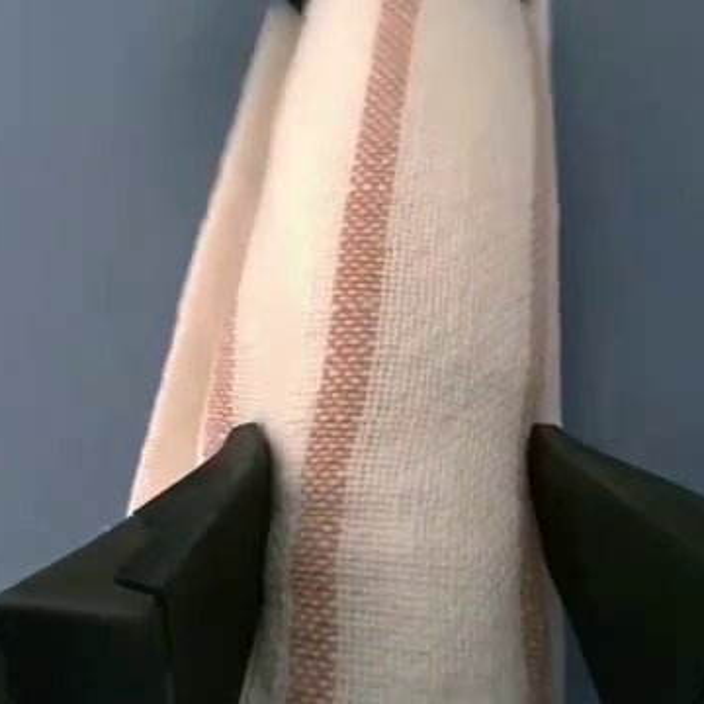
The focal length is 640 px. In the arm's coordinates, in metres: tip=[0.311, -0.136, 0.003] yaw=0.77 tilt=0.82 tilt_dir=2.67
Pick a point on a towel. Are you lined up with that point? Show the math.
Towel: at (390, 294)
Going straight down, the gripper lands at: (396, 470)
Error right in the image: about 0.005 m
Error up in the image: about 0.025 m
Image right, in the arm's axes = (cos(yaw), sin(yaw)) = (cos(0.77), sin(0.77)) = (0.718, 0.696)
Image up, in the arm's axes = (-sin(yaw), cos(yaw)) = (-0.696, 0.718)
Move = error right * image right + error up * image up = 0.005 * (0.718, 0.696) + 0.025 * (-0.696, 0.718) = (-0.014, 0.021) m
Target = tip + move = (0.311, -0.136) + (-0.014, 0.021) = (0.297, -0.115) m
Distance to move = sqrt((-0.014)^2 + 0.021^2) = 0.025 m
Lined up (within 0.02 m)? 0.025 >= 0.02, so no
